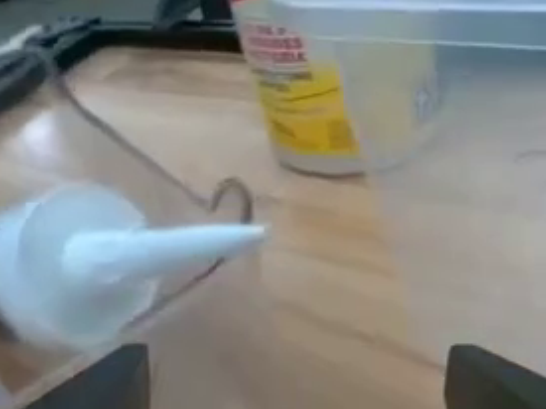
So which is further, the spot at column 334, row 276 or the spot at column 70, row 207?
Options: the spot at column 334, row 276 | the spot at column 70, row 207
the spot at column 334, row 276

At what distance from the camera does the spot at column 278, row 304 appear?
Options: 48.7 cm | 29.0 cm | 17.3 cm
29.0 cm

which is nearer, the spot at column 404, row 376 or the spot at column 62, row 126
Options: the spot at column 62, row 126 | the spot at column 404, row 376
the spot at column 404, row 376

How far off is the spot at column 209, row 181 from whoever took this picture?
Options: 19.4 cm | 4.8 cm | 39.2 cm | 9.6 cm
39.2 cm

The spot at column 24, row 159 — depth?
Options: 31.5 cm | 13.4 cm | 20.5 cm | 48.2 cm
48.2 cm

